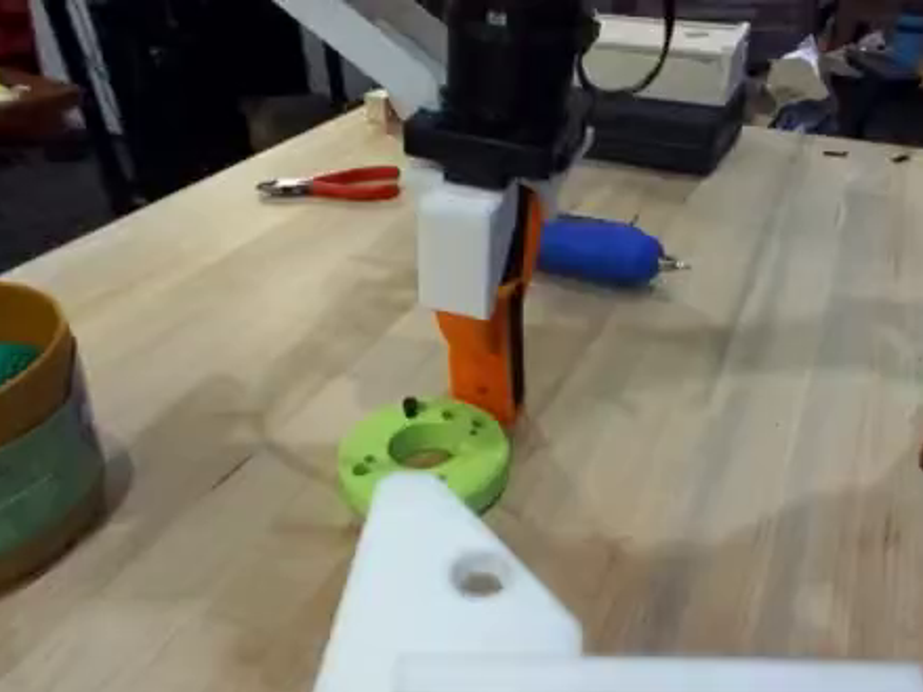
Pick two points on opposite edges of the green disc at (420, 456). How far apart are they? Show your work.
Physical span ~ 8.7 cm
Edges: (338, 459), (509, 453)
Span in pixels = sqrt((509 - 338)**2 + (459 - 453)**2) = 171 px
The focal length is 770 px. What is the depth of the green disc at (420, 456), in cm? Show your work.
Depth = focal length * physical span / span in pixels = 770 * 8.7 / 171 = 39.2 cm
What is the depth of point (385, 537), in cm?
14.0
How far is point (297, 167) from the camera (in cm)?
78.7
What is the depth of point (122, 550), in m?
0.367
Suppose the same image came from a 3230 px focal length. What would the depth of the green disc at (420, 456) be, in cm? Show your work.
Depth = focal length * physical span / span in pixels = 3230 * 8.7 / 171 = 164.3 cm
